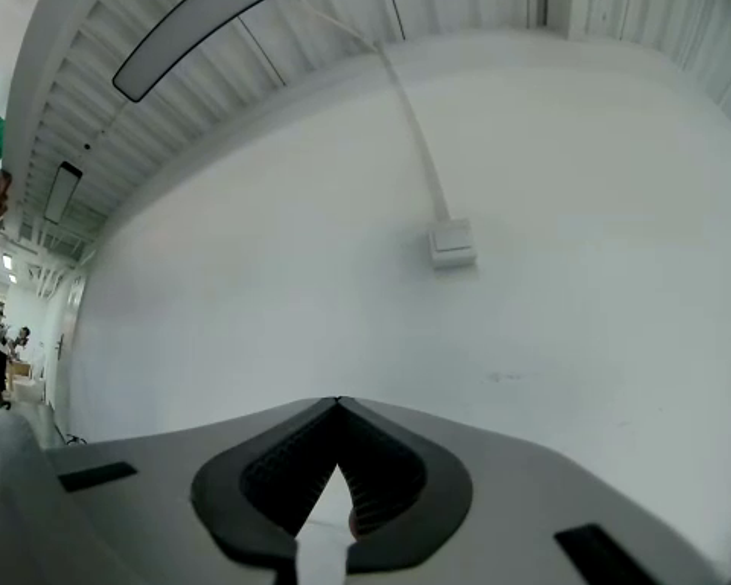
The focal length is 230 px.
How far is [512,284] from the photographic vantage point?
424 mm

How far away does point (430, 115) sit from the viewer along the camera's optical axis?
1.952ft

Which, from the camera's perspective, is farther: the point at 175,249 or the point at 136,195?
the point at 136,195

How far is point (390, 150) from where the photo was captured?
59.4cm

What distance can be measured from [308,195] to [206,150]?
0.976m

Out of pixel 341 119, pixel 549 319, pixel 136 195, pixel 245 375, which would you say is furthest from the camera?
pixel 136 195

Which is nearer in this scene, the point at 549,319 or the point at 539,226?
the point at 549,319

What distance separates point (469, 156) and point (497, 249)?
0.881 feet

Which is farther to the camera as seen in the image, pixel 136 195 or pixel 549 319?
pixel 136 195

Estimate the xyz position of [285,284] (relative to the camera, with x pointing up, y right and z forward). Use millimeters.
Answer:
(21, -205, 567)

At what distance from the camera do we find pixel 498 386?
383mm

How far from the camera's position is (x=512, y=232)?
0.448m

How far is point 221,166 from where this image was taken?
0.861 meters

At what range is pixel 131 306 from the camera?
81.7cm

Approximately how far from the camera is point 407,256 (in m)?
0.497

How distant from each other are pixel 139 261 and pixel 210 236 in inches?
26.89

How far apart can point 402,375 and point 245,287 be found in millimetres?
481

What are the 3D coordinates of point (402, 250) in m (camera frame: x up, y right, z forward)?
(0.092, 0.083, 0.504)

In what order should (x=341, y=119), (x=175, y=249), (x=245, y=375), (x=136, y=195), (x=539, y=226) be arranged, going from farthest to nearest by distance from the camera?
(x=136, y=195) → (x=175, y=249) → (x=341, y=119) → (x=245, y=375) → (x=539, y=226)

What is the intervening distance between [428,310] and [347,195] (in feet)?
1.202

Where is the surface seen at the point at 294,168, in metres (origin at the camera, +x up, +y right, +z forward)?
(0.418, -0.231, 0.687)

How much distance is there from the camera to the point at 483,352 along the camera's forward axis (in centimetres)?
40.7

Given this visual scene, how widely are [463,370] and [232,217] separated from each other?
0.839 m
